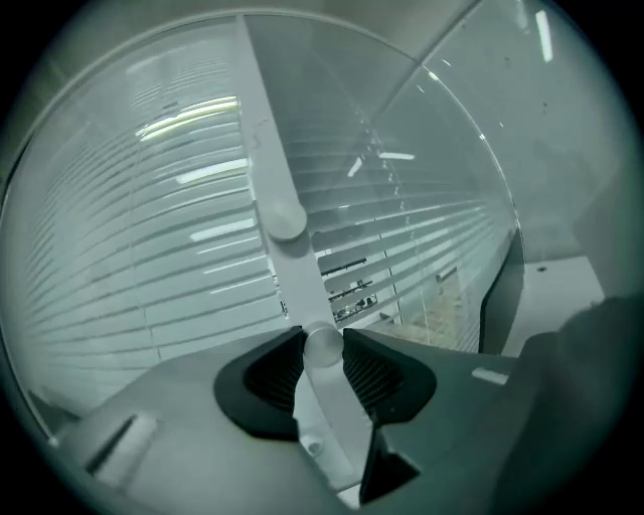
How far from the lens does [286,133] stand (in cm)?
14.8

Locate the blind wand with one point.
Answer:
(330, 402)

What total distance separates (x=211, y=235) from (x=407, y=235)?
0.22 metres

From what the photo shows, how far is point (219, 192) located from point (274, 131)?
7.7 centimetres

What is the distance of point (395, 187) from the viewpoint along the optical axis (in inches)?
7.52

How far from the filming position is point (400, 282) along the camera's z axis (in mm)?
175

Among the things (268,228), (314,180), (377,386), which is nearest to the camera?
(377,386)

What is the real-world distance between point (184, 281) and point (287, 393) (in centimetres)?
11.9

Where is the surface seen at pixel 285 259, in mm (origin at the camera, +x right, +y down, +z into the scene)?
(-27, 3, 111)

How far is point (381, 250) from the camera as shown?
6.74 inches

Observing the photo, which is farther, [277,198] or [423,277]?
[423,277]

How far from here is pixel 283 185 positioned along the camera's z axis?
4.57 inches

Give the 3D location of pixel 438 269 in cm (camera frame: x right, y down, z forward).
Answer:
(18.0, 2.2, 20.1)

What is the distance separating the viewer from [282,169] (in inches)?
4.58

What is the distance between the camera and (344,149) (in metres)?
0.17

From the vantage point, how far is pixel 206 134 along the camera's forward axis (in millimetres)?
112

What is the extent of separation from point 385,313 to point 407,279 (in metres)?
0.05

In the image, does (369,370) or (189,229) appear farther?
(189,229)
